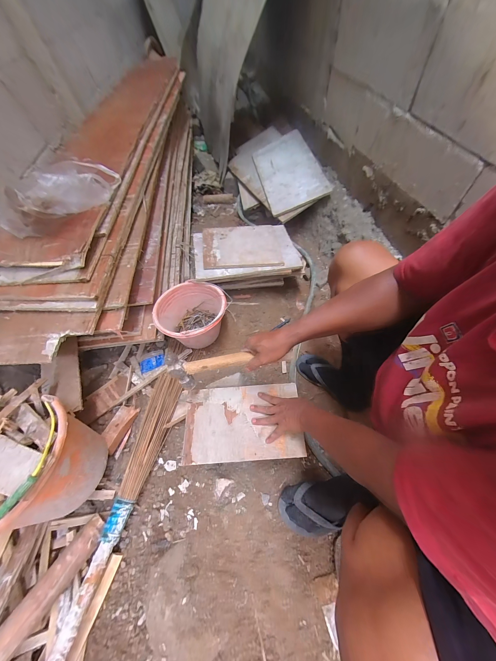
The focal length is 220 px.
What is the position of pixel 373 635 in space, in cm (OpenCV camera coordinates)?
(10.4, 25.3, 18.1)

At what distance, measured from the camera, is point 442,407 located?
0.240 metres

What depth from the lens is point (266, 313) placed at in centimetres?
97.0

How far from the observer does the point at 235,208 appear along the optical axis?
1.517 m

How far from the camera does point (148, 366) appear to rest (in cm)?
84.5

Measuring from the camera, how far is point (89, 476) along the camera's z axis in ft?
1.933

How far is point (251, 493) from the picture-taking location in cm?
60.3

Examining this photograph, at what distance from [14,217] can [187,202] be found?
0.968 m

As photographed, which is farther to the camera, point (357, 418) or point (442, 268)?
point (357, 418)

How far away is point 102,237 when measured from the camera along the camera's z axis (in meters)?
0.704

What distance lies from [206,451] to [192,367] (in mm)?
230

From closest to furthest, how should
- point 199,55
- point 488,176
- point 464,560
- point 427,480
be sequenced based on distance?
1. point 464,560
2. point 427,480
3. point 488,176
4. point 199,55

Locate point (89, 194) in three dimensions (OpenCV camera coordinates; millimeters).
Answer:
(-465, -400, 641)

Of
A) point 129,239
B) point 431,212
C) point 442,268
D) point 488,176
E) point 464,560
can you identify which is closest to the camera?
point 464,560

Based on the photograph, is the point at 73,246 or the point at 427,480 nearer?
the point at 427,480

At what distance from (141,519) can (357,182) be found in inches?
59.47

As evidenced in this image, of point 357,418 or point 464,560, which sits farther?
point 357,418

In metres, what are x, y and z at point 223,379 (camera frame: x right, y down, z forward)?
(-0.075, 0.154, 0.682)

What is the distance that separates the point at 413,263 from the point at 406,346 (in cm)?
12.3

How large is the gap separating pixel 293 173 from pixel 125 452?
1.518m

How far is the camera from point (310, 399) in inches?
30.36

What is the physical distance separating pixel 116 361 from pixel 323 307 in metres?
0.834

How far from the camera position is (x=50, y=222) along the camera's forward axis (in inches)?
24.61
